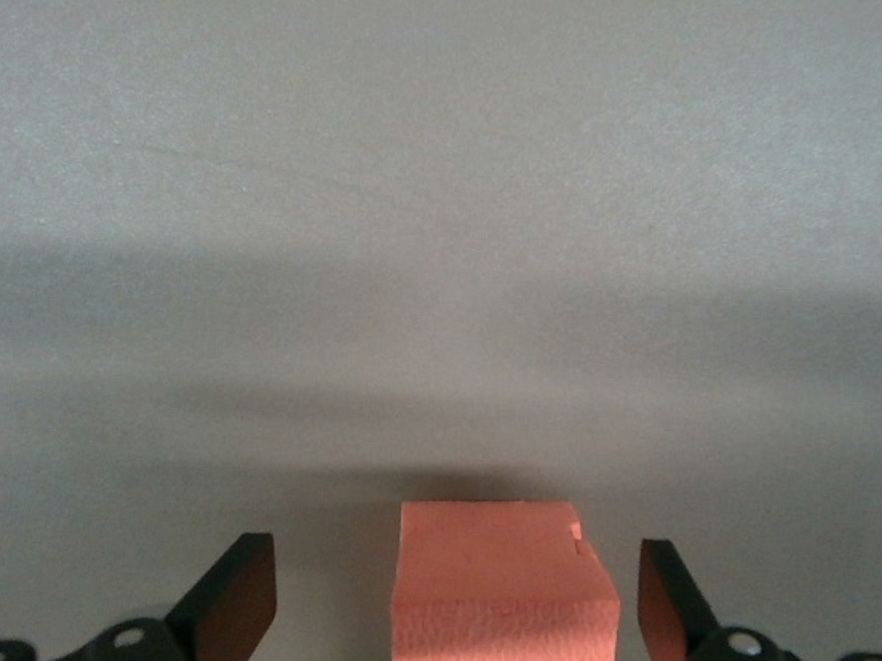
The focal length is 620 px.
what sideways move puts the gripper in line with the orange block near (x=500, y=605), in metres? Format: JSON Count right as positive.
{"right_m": 0.011}
